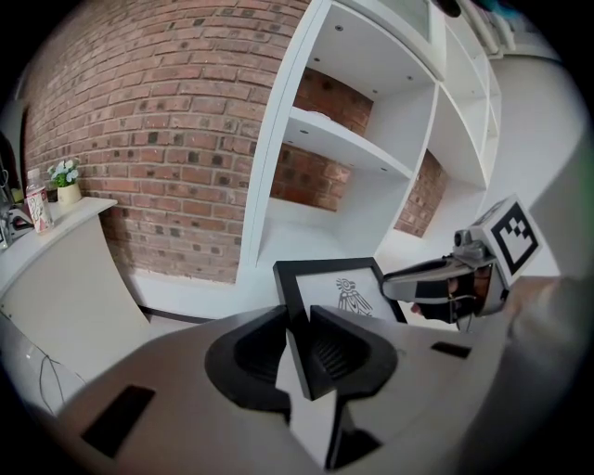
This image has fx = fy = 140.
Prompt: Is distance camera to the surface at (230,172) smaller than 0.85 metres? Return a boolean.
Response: True

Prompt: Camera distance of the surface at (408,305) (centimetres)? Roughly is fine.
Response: About 26 centimetres.

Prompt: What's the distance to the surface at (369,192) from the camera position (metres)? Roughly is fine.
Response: The depth is 0.34 metres.

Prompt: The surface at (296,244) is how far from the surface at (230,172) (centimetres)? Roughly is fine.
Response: Looks like 34 centimetres.

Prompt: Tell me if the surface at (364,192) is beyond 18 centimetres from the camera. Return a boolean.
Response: True

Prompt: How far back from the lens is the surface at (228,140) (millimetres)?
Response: Somewhere near 378 millimetres.

